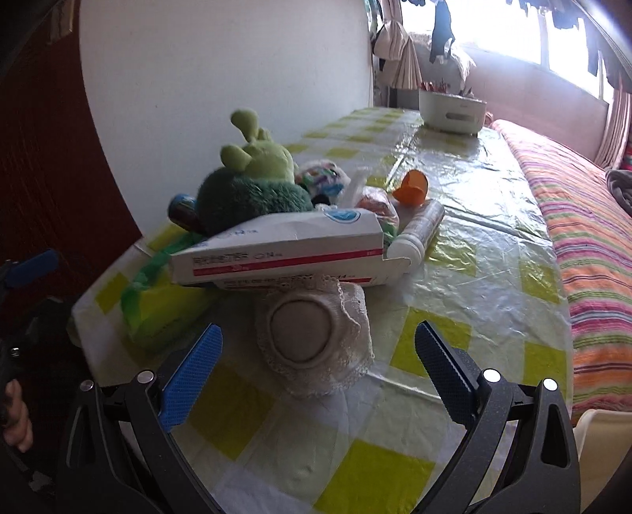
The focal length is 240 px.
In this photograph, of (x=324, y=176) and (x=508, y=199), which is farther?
(x=508, y=199)

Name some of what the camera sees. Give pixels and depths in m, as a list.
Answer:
- green plush toy (252,186): 0.175 m

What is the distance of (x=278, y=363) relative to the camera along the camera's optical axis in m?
0.147

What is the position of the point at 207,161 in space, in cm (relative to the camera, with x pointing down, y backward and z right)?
(-26.5, -58.0, -30.4)

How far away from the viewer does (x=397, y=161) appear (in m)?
0.407

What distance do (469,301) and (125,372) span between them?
31.7cm

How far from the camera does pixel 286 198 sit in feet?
0.604

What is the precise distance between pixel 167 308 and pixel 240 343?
65 millimetres

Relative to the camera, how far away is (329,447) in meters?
0.115

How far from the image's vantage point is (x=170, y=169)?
0.493 metres

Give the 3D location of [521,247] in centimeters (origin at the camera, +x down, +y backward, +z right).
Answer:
(-1.3, -21.8, 24.8)

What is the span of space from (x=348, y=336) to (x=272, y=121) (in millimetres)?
807

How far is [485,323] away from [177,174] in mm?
665

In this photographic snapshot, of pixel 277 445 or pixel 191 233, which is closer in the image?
pixel 277 445

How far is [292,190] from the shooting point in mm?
193

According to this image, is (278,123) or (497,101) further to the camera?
(497,101)

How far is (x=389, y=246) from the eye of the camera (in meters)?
0.208

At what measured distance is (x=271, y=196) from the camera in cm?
17.8
